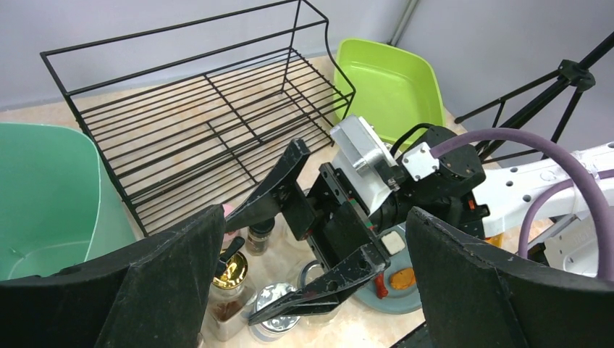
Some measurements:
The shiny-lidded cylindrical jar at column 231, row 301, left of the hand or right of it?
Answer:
left
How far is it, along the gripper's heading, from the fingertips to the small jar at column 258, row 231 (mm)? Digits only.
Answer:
157
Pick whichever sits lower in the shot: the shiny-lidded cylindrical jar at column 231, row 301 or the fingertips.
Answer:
the shiny-lidded cylindrical jar at column 231, row 301
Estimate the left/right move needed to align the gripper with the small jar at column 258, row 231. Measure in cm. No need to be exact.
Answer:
8 left
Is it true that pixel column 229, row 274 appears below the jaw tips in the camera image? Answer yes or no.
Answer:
yes
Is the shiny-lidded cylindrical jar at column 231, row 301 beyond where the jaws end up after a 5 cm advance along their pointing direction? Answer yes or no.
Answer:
no
